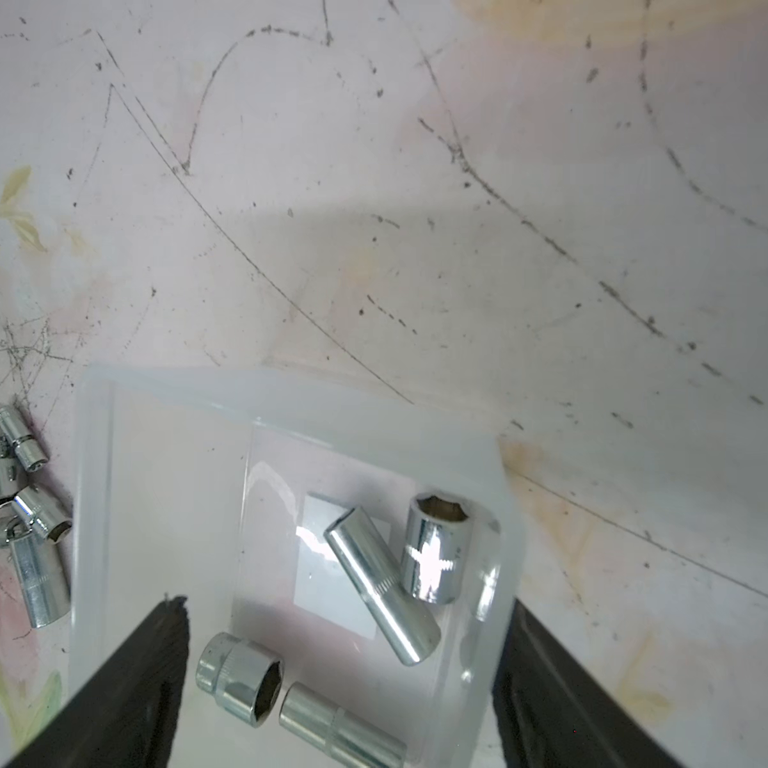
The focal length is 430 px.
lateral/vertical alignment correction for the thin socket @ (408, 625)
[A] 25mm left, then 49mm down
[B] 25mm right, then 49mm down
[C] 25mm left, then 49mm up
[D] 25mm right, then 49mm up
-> B
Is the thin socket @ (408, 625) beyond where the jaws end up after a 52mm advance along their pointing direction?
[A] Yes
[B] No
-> B
